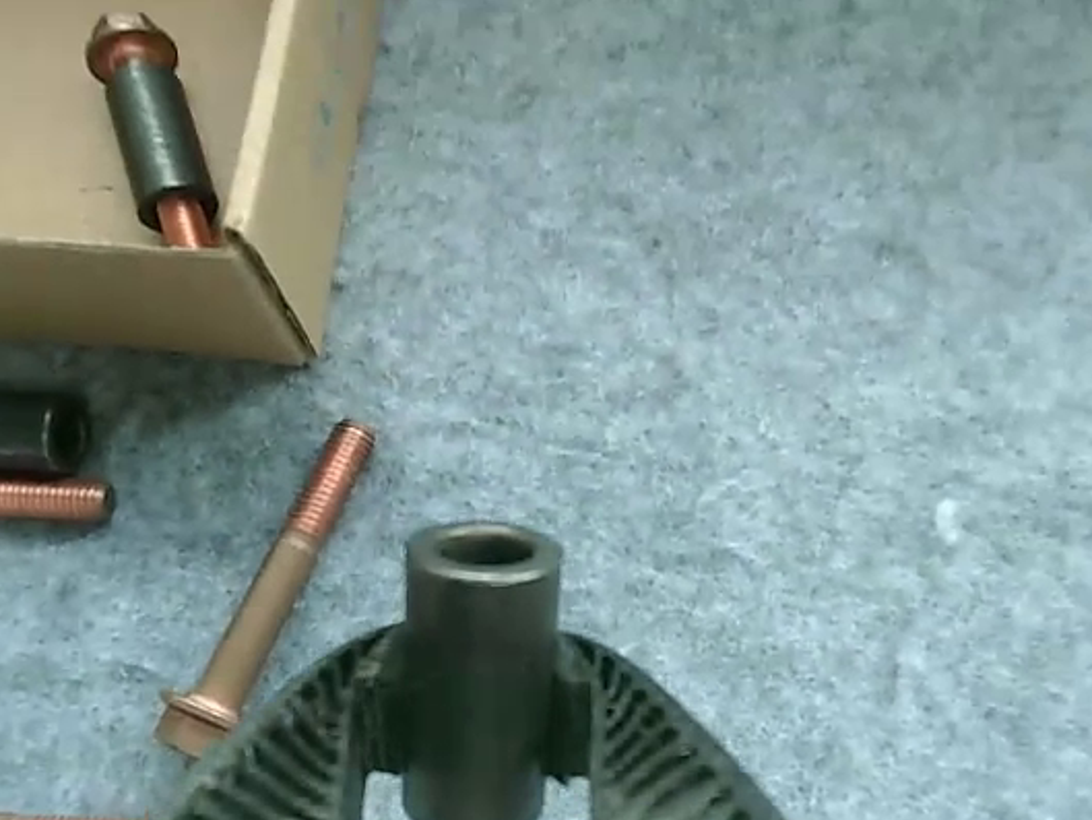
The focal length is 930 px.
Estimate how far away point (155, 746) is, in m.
0.19
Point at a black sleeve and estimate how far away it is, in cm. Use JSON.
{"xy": [477, 692], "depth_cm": 10.8}
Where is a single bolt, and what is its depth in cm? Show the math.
Position in the image: (271, 587)
Endpoints: (176, 748), (372, 437)
Size in pixels = sqrt((372 - 176)^2 + (748 - 437)^2) = 368 px
Physical size ≈ 7.3 cm
Distance = focal length * physical size / size in pixels = 930 * 7.3 / 368 = 18.4 cm
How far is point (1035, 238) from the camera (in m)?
0.22
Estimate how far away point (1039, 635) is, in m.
0.19
